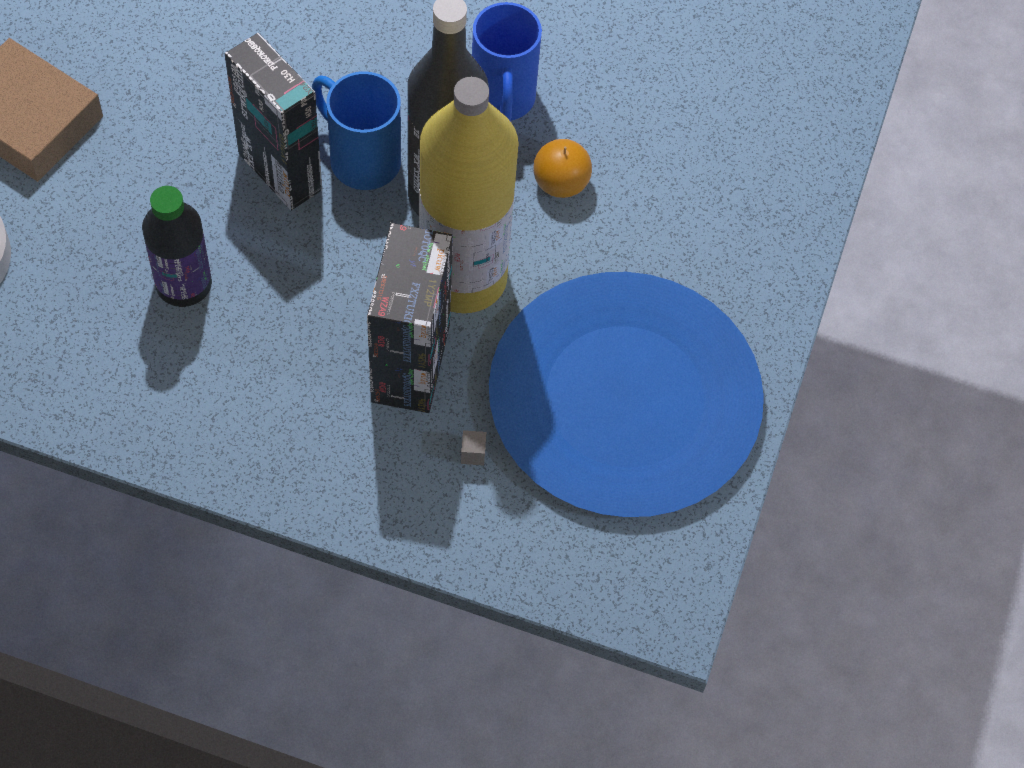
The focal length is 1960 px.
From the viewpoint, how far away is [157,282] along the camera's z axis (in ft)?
6.24

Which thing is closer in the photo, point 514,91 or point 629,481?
point 629,481

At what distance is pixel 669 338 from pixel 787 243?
170 mm

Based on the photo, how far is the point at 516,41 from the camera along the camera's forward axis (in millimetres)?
2028

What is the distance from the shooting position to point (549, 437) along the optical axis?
73.65 inches

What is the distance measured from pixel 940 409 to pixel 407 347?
42.07 inches

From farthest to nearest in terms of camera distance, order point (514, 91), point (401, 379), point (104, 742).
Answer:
point (514, 91)
point (401, 379)
point (104, 742)

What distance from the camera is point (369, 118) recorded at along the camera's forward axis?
2.01 m

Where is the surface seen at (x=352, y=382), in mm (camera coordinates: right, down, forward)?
(-154, -1, 1897)

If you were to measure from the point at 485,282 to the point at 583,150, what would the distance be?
0.19 m

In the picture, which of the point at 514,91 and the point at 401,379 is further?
the point at 514,91

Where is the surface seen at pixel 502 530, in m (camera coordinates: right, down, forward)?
(-0.009, 0.137, 1.833)

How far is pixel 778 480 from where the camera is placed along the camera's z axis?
8.365 feet

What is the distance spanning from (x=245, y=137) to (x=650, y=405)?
1.594 ft

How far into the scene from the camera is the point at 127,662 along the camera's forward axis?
2.40 m

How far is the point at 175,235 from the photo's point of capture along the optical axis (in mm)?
1824

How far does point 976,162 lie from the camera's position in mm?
2793
